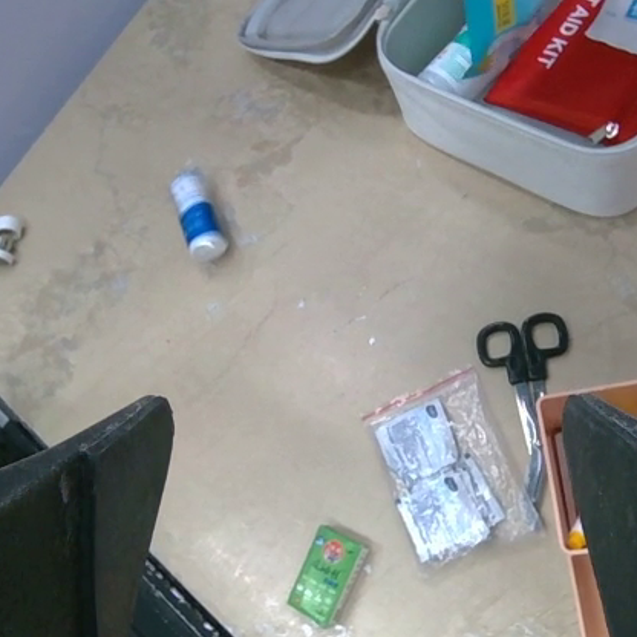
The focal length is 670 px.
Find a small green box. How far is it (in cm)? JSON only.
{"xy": [336, 556], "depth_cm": 44.6}
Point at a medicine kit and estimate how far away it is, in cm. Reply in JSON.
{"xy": [597, 173], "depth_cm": 42.9}
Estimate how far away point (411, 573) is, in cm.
44.5
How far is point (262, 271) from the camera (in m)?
0.567
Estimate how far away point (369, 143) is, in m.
0.574
